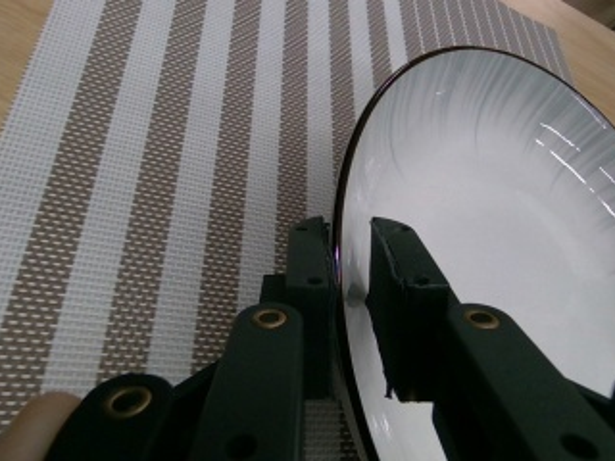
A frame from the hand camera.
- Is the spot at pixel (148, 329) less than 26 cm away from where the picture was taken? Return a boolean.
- True
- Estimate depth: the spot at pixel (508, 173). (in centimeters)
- 16.8 cm.
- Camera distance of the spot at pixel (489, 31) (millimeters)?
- 265 mm.
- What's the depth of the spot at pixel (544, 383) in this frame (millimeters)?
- 54 mm.
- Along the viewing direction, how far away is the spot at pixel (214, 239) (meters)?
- 0.131 m.
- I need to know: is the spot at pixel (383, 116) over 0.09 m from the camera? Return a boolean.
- True
